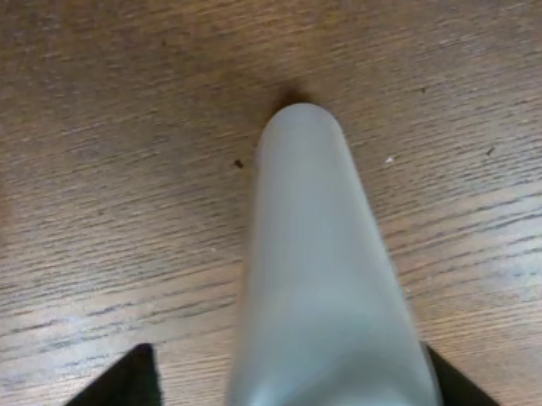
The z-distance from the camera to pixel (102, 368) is 20 cm.
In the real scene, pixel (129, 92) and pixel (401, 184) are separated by 9 cm, point to point.
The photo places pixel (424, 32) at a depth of 13 cm.
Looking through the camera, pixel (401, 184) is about 15 cm away.
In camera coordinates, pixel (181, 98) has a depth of 14 cm.
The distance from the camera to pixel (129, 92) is 14 cm.
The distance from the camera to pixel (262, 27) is 13 cm.
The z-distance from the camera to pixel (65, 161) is 15 cm.
